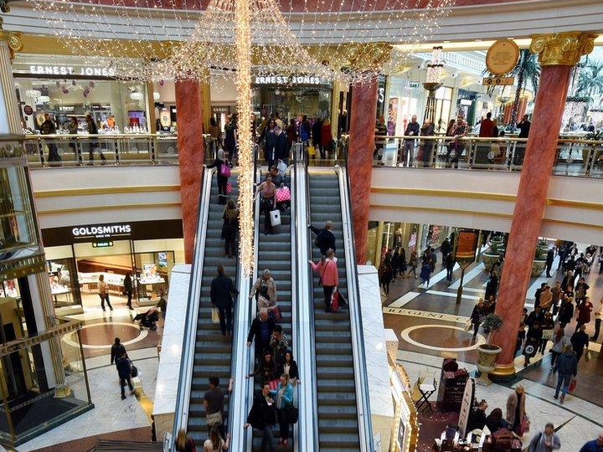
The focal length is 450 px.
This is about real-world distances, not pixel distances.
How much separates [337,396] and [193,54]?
9.37m

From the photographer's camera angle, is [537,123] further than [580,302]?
No

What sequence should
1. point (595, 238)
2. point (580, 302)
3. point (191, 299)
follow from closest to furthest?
point (191, 299) < point (595, 238) < point (580, 302)

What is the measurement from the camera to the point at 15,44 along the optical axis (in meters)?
10.2

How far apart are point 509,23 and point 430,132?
3807 mm

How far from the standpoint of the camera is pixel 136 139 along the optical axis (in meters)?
12.6

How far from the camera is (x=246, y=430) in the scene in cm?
704

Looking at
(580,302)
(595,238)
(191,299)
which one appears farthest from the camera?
(580,302)

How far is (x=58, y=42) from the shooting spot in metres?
13.3

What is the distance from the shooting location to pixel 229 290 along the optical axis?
8238mm

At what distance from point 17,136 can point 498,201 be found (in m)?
11.0

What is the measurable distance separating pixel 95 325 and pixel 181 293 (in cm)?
600

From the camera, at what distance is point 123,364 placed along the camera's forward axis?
9759 millimetres

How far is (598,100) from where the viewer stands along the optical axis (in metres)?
30.5

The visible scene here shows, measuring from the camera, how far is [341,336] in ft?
28.6

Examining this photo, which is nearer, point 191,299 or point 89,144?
point 191,299

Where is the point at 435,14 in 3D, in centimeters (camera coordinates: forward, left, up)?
(1103, -327, 515)

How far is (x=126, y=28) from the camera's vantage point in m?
11.7

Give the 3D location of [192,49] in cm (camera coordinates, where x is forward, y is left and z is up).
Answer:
(1203, 290, 468)

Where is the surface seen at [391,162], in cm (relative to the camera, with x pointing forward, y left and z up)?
(1304, -259, 182)

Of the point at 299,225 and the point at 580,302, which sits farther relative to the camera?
the point at 580,302

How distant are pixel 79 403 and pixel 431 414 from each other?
24.4 feet

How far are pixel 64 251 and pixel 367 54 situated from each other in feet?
36.3
